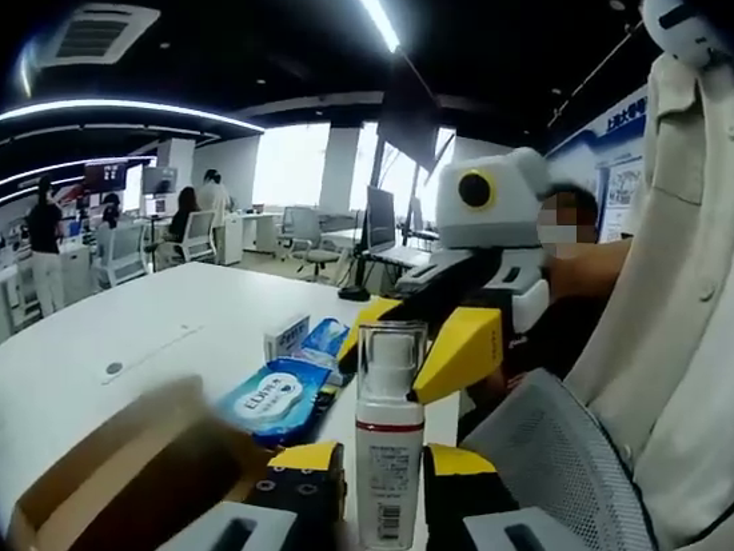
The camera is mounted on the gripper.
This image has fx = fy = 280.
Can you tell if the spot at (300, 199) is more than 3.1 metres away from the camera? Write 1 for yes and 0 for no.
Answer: 1
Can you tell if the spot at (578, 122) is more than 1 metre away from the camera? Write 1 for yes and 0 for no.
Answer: 1
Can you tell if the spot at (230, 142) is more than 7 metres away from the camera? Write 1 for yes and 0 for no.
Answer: 0
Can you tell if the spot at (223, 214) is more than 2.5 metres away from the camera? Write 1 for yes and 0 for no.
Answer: 1
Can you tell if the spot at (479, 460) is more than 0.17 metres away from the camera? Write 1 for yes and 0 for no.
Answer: 0
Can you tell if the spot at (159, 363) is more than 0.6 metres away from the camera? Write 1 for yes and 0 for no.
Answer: 0
